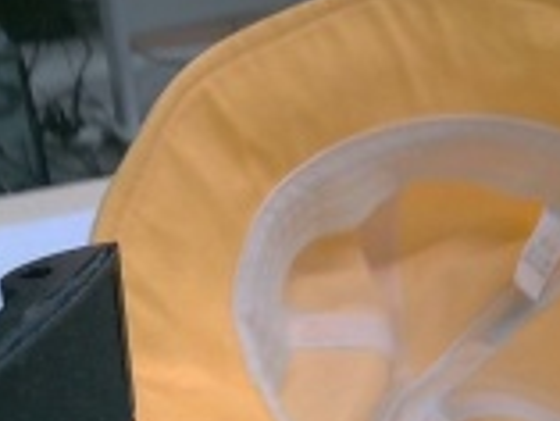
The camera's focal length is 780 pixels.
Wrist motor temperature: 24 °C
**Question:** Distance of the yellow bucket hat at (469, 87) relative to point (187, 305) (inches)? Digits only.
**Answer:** 4.8

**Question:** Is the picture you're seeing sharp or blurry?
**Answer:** Somewhat blurry

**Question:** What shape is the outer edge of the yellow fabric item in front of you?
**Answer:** Its outer edge is curved and rounded.

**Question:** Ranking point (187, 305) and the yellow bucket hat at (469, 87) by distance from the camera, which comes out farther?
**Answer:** yellow bucket hat at (469, 87)

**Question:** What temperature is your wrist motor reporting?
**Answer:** 24 °C

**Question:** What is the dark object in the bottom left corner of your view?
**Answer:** It looks like part of a gripper, probably your own finger or jaw.

